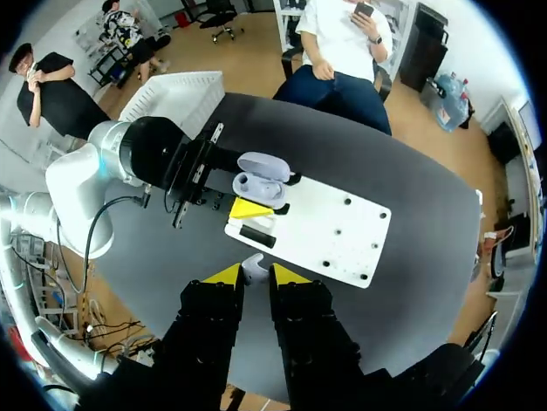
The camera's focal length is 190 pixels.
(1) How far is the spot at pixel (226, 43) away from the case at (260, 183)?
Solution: 2751 mm
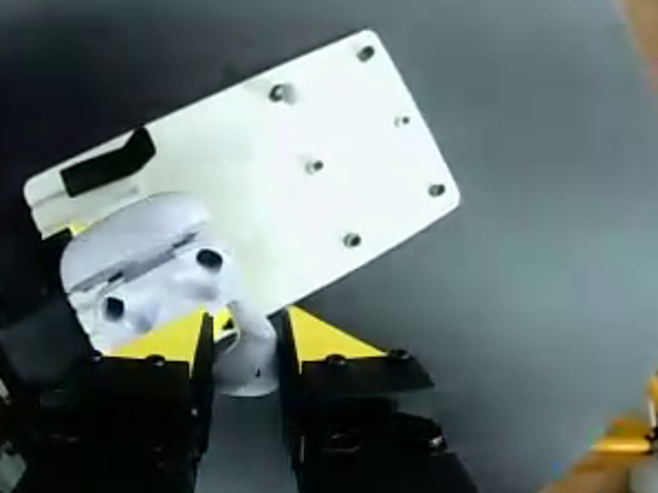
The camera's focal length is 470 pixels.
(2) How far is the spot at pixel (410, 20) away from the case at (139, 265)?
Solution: 333 mm
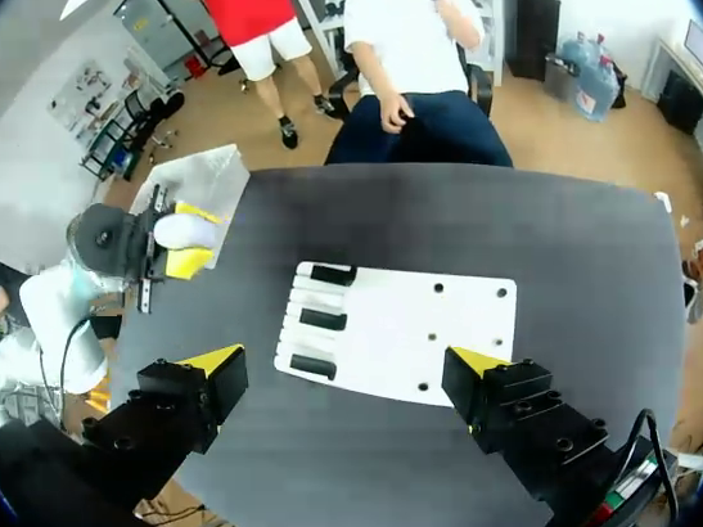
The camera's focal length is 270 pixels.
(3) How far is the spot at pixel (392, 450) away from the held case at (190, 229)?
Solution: 317 mm
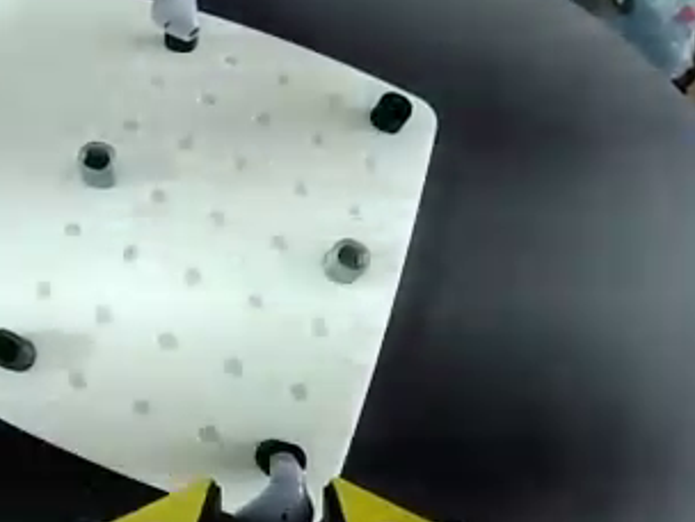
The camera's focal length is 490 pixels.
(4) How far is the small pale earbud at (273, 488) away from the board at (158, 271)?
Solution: 72 mm
